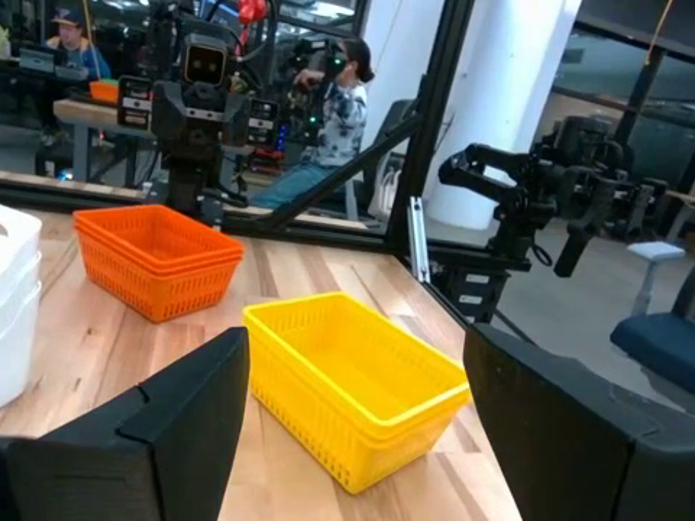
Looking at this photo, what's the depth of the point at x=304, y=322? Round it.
Close to 16 inches.

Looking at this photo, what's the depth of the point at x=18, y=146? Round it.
I'd estimate 150 inches.

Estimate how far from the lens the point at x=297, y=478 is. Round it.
The depth is 12 inches.

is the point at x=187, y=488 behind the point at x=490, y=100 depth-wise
Nope

